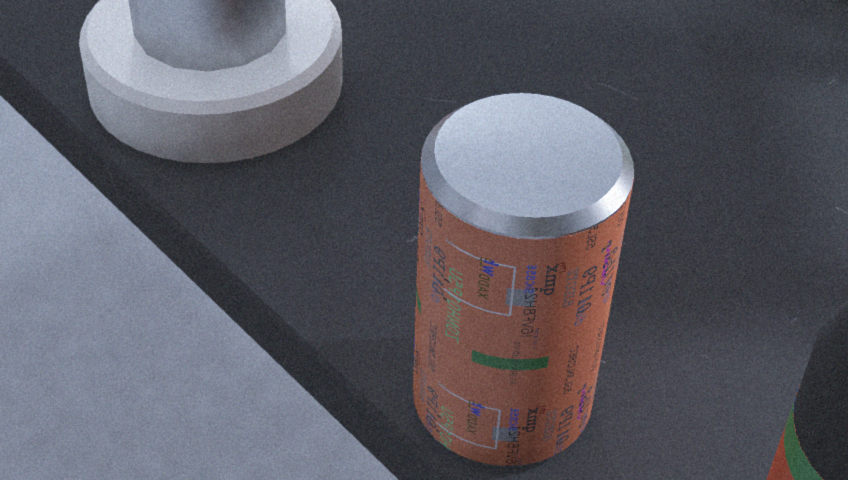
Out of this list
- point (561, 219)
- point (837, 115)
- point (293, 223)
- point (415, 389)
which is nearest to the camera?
point (561, 219)

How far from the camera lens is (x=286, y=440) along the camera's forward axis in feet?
4.30

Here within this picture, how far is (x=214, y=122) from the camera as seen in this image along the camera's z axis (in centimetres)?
56.9

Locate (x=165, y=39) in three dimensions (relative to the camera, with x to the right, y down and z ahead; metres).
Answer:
(-0.110, -0.085, 0.573)

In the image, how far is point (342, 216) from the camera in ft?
1.87

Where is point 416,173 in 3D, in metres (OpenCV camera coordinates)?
(-0.003, -0.029, 0.589)

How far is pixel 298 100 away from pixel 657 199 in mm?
161

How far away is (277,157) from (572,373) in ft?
0.66

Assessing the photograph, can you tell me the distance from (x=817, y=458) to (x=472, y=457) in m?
0.16

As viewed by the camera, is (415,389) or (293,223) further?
(293,223)

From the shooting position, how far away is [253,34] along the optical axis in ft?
1.89

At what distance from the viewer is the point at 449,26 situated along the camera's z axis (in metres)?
0.67

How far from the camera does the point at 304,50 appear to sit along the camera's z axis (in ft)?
1.94

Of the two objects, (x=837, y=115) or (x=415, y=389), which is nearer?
(x=415, y=389)

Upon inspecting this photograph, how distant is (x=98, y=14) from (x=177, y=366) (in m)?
0.81

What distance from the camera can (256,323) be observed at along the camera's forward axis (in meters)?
0.55

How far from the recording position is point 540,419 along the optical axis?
0.46 m

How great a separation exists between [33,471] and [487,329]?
955 millimetres

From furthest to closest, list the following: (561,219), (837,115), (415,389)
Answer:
(837,115), (415,389), (561,219)

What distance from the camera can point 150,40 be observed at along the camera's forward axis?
0.58m

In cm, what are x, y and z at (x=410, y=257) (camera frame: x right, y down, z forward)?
(-0.6, 0.7, 55.3)

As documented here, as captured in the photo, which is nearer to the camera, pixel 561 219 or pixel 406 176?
pixel 561 219

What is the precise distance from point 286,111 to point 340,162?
3.3 centimetres
